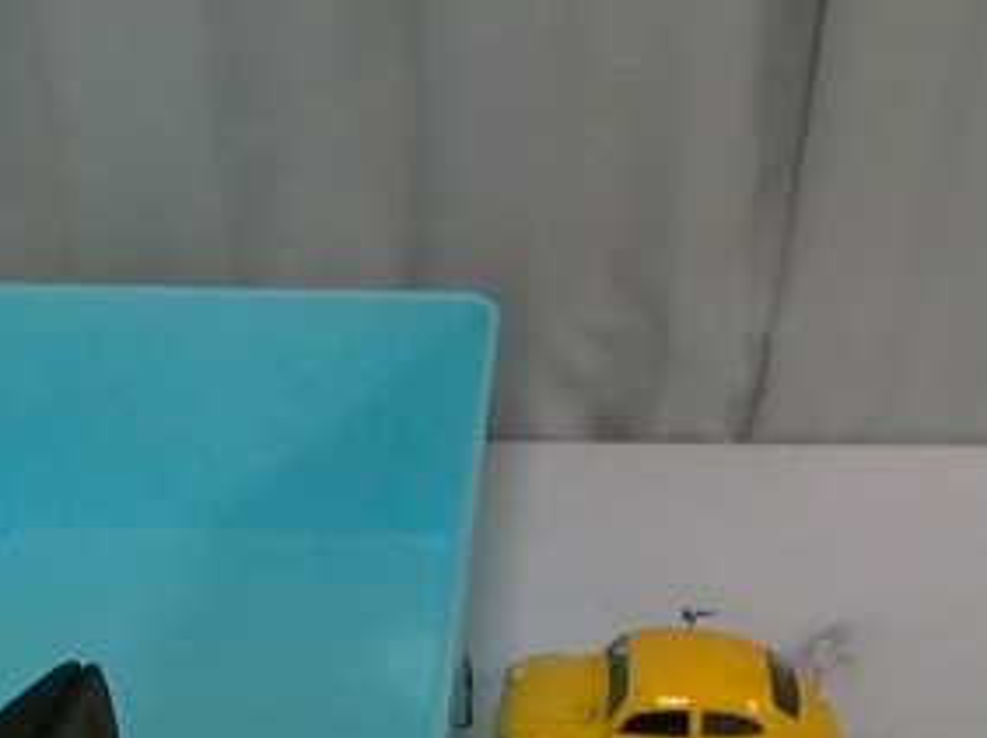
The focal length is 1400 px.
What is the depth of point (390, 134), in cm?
50.4
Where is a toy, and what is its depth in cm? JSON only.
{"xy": [680, 711], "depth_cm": 40.8}
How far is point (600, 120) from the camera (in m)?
0.490
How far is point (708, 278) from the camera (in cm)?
53.2
